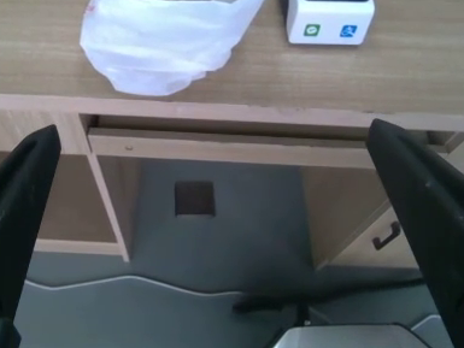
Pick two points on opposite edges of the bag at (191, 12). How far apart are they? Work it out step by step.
True size ≈ 17.5 cm
Opposite edges: (86, 12), (256, 12)
Size in the image = 256 − 86 = 170 px
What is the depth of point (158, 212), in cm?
111.3
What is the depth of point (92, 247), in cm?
98.6
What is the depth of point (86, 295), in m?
0.996
